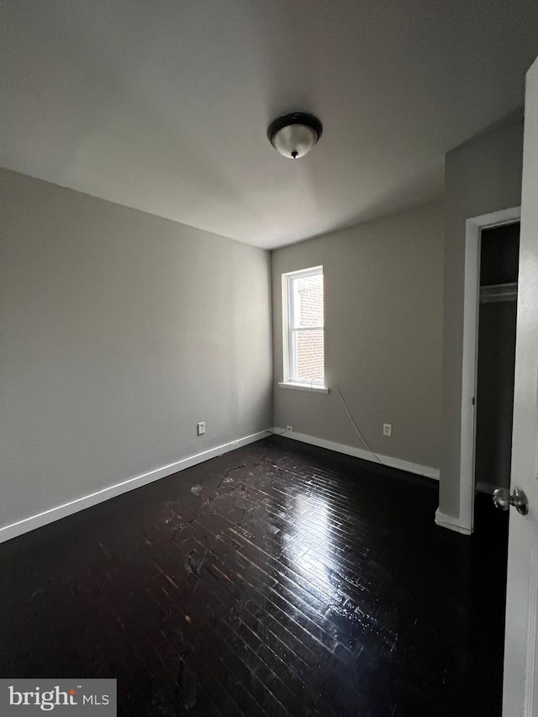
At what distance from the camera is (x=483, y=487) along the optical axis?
235cm

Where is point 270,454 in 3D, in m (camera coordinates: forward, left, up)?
(3.27, -0.01, -1.10)

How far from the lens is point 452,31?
1104 millimetres

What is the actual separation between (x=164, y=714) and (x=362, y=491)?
6.06 ft

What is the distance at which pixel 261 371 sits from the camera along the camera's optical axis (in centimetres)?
380

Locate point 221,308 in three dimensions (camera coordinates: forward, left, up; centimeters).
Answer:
(326, 55, 58)

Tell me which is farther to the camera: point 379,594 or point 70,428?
point 70,428

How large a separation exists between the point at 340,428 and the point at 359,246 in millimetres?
1996

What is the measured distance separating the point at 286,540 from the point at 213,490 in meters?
0.89

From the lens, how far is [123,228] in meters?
2.44

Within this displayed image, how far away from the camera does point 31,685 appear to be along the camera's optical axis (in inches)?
43.2

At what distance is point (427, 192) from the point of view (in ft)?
7.77

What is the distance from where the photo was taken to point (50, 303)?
2088 millimetres

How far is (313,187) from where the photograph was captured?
220 cm

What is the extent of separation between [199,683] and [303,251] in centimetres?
356

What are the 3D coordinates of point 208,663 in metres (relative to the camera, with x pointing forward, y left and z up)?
(1.16, 0.25, -1.25)

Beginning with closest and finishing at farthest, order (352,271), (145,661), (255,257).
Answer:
(145,661), (352,271), (255,257)

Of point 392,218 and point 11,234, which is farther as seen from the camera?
point 392,218

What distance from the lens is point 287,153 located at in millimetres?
1658

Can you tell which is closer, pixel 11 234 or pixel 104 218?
pixel 11 234

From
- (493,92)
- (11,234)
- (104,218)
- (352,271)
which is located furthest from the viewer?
(352,271)

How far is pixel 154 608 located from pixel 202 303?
97.7 inches

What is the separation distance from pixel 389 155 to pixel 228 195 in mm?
1209
